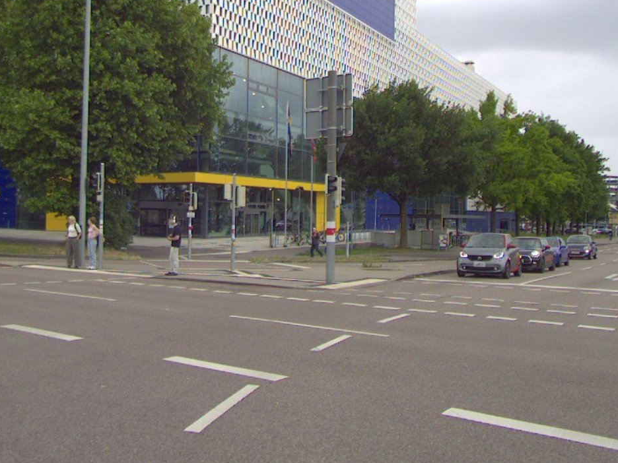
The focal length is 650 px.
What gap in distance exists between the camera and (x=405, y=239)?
5032 centimetres

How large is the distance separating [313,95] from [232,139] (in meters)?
56.2

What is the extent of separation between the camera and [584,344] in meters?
9.22

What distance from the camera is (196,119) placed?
118ft

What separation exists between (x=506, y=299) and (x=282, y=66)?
49698 millimetres

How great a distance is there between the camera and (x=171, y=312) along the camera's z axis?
10.6 metres

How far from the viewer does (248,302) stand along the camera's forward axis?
1259 cm

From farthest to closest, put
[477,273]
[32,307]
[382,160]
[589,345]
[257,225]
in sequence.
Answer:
[257,225] > [382,160] > [477,273] > [32,307] > [589,345]

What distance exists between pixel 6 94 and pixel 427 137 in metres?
24.0

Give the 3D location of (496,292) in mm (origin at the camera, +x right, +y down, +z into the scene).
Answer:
(4354, 1372, 16327)

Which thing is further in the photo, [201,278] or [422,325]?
[201,278]

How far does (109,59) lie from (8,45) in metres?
7.27

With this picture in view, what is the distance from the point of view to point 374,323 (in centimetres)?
1043

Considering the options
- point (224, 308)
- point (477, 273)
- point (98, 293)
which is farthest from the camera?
point (477, 273)

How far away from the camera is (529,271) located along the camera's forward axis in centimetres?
2518

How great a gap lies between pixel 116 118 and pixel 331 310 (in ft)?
70.4

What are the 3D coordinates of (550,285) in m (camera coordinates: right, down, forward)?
(6.50, 1.38, 19.13)

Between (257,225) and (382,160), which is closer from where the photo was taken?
(382,160)

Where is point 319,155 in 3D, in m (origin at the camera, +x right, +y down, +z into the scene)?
(0.63, -4.91, 43.77)

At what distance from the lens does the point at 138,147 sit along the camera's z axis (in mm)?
30876

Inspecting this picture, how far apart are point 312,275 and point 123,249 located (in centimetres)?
1403

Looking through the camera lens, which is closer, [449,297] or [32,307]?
[32,307]

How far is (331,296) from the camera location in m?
14.2
